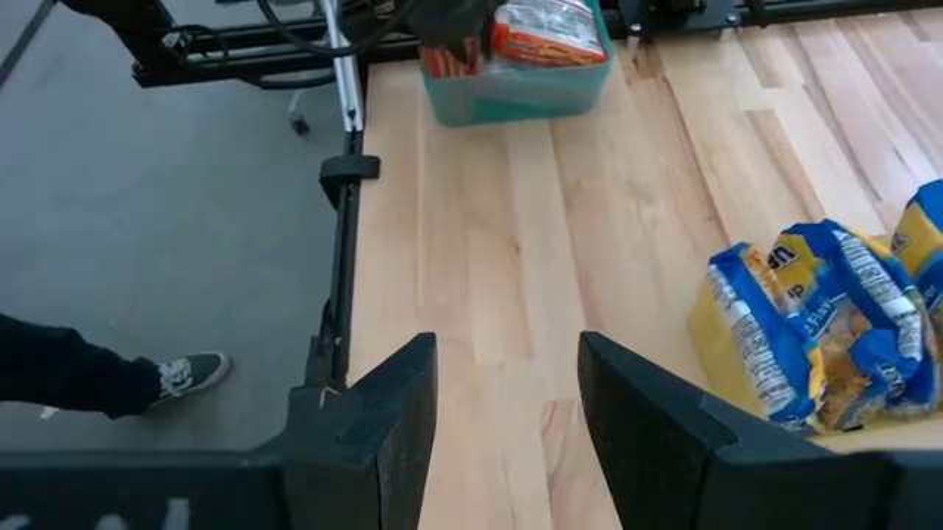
[request] If the orange Maruchan noodle packet seen at (545, 34) drifted to the left in the image and the barcode seen at (875, 280) didn't move, would the two get closer horizontally?
[reply] no
[request] Suppose a caption reads 'the orange Maruchan noodle packet seen at (545, 34) appears on the right side of the barcode seen at (875, 280)'. Is the caption correct?
[reply] no
[request] If the items were listed from top to bottom as they appear in the image, would the barcode seen at (875, 280) come before the orange Maruchan noodle packet seen at (545, 34)?
[reply] no
